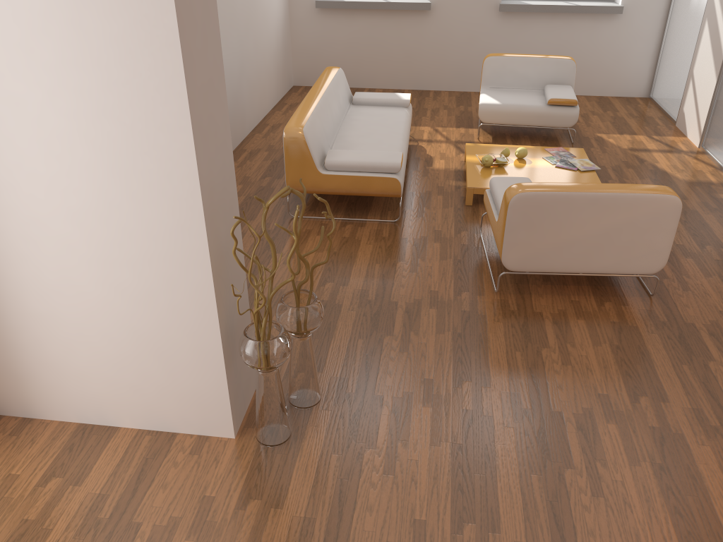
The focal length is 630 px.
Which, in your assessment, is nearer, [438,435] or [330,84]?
[438,435]

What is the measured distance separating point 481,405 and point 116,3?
83.3 inches

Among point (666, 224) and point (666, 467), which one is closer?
point (666, 467)

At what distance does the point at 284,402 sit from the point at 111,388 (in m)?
0.72

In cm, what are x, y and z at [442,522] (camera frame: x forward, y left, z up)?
(228, -29, -92)

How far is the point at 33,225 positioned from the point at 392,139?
3158 millimetres

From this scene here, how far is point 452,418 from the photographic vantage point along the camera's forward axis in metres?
2.75

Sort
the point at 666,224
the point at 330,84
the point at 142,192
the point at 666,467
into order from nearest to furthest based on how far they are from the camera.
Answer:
the point at 142,192, the point at 666,467, the point at 666,224, the point at 330,84

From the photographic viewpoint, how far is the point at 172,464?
2.52 meters

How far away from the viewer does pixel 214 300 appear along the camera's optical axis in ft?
7.53

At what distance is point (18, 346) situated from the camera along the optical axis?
2.54 metres

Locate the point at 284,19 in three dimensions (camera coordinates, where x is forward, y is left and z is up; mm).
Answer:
(7253, 887, 2916)

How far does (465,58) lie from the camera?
293 inches

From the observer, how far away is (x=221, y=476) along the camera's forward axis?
2.47 meters

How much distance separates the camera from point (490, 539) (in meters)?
2.22

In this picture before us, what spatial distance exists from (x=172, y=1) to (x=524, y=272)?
269 centimetres

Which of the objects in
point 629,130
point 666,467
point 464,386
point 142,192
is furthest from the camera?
point 629,130

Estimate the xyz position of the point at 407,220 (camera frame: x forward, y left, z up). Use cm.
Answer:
(448, -33, 36)

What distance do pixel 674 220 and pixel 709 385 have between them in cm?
89

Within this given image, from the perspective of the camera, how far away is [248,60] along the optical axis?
6020mm

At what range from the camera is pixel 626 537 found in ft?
7.31

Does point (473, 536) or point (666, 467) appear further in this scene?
point (666, 467)

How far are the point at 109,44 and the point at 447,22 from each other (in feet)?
20.0
